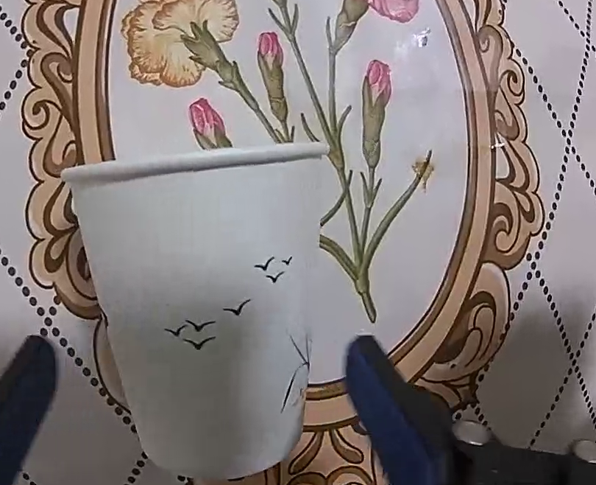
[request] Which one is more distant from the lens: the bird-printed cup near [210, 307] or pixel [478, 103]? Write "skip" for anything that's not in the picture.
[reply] pixel [478, 103]
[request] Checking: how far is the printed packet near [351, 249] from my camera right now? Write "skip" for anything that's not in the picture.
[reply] skip
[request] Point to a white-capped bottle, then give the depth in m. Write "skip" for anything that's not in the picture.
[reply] skip
